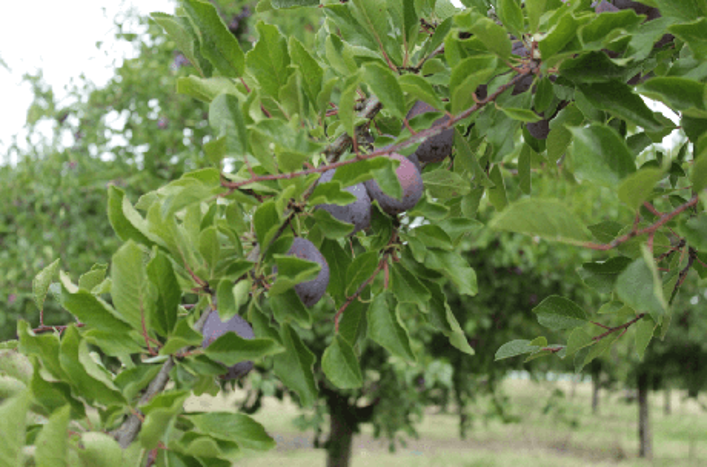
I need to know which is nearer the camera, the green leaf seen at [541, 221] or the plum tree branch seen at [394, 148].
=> The green leaf.
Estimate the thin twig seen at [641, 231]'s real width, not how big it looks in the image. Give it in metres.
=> Approximately 0.003 meters.
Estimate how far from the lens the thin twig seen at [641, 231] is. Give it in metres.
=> Approximately 0.561 meters.
